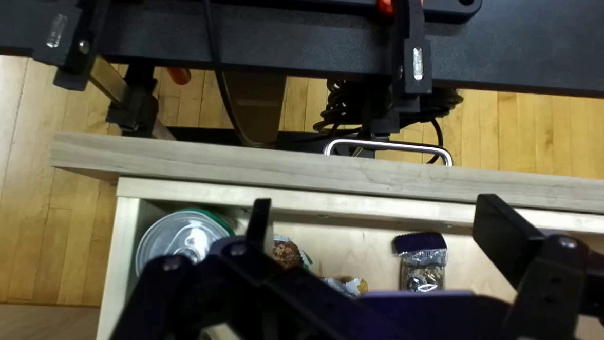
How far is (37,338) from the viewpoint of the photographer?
2.083ft

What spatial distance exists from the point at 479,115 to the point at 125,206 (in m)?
1.113

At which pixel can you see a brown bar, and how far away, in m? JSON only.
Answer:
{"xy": [286, 252], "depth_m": 0.299}

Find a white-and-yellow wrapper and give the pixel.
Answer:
[350, 286]

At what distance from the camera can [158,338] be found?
3.11 inches

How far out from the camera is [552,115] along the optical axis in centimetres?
114.1

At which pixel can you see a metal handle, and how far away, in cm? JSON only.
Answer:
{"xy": [390, 145], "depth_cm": 30.2}

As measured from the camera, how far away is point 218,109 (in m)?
1.043

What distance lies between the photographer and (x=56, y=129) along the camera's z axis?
993 millimetres

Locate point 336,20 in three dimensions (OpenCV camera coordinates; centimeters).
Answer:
(2.4, -10.5, 26.2)

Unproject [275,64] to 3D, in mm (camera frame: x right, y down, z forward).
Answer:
(-18, -71, 252)

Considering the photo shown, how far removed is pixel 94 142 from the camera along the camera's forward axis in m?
0.209

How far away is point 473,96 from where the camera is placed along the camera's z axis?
112.4 centimetres

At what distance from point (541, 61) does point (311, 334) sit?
0.283m

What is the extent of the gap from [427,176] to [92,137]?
19.4 centimetres

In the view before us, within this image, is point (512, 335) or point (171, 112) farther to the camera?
point (171, 112)

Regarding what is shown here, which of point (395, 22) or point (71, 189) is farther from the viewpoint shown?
point (71, 189)

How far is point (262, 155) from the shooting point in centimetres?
21.8

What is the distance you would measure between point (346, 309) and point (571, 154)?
132.1cm
